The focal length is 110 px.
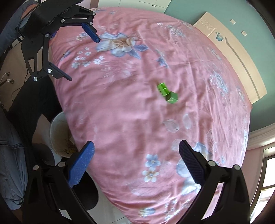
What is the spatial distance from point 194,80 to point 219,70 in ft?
1.967

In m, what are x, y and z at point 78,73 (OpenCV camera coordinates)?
(-0.186, -0.127, 0.286)

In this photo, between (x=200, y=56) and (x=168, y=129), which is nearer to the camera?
(x=168, y=129)

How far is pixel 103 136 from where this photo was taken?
0.834 feet

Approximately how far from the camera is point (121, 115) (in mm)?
285

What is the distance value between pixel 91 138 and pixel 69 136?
21.39 inches

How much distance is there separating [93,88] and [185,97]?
1.128 feet

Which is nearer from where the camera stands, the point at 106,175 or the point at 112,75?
the point at 106,175

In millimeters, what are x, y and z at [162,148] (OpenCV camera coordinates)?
(74, 104, 287)

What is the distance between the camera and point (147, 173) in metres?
0.249

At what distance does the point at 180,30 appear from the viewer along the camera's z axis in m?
0.787

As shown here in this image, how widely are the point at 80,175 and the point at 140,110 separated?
259 mm

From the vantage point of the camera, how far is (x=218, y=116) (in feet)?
1.445

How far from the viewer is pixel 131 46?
0.402m

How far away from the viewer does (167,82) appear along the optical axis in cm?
39.4

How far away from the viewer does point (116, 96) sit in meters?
0.298

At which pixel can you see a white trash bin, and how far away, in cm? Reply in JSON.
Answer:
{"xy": [57, 131], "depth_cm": 48.0}

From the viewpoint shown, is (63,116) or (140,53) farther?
(63,116)
